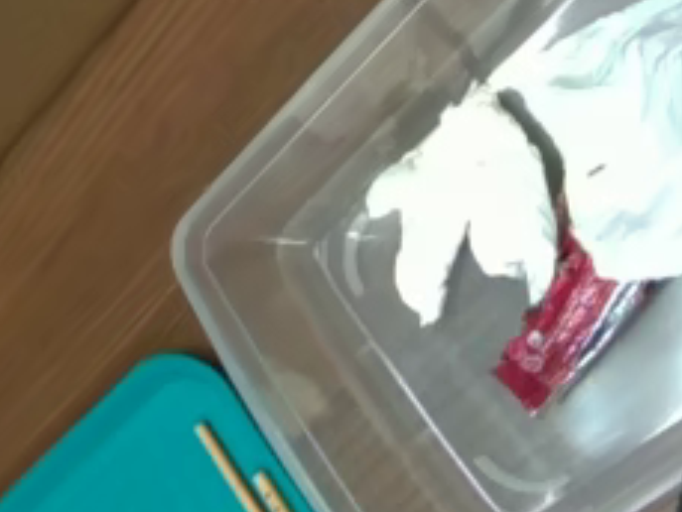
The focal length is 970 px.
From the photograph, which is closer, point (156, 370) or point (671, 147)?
point (671, 147)

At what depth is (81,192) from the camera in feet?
1.896

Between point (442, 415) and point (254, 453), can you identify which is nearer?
point (442, 415)

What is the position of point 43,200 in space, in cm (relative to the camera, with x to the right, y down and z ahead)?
(-18.9, -3.4, 59.5)

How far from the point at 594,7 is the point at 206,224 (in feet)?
0.629

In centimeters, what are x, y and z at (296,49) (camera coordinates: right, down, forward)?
(-2.4, -11.0, 50.6)

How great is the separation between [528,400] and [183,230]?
15.5cm

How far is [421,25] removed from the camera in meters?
0.391

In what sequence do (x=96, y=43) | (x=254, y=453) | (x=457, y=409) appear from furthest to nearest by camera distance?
(x=96, y=43) > (x=254, y=453) > (x=457, y=409)

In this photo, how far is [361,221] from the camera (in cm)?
48.0

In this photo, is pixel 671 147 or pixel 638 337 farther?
pixel 638 337

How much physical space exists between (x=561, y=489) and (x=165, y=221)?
24.9 centimetres

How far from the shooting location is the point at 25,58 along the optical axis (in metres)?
0.549

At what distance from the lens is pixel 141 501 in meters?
0.548

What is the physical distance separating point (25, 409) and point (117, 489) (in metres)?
0.089

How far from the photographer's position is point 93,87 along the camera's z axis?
57.6 centimetres

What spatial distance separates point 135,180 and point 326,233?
13.6 centimetres

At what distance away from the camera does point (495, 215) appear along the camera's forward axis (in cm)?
41.9

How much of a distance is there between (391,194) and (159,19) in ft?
0.637

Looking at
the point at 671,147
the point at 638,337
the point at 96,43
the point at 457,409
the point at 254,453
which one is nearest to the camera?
the point at 671,147

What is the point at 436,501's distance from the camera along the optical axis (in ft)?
1.528

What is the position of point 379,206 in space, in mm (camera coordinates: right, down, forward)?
(17, -24, 465)

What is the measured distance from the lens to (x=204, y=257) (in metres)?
0.409
